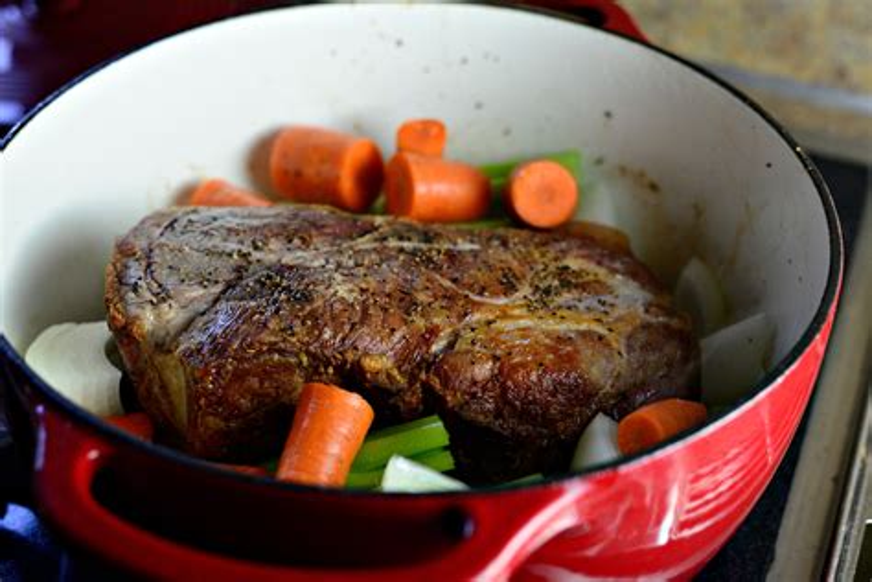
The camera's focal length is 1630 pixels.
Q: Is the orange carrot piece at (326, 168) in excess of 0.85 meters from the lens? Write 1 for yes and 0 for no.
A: 0
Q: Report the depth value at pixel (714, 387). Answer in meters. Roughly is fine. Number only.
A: 0.57
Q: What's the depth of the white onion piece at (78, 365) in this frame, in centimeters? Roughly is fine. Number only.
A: 55
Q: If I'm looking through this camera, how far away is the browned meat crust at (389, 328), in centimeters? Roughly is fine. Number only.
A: 52
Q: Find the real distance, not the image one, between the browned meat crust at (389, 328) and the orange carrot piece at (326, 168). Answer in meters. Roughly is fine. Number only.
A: 0.13
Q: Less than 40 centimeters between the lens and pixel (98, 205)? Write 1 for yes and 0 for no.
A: 0
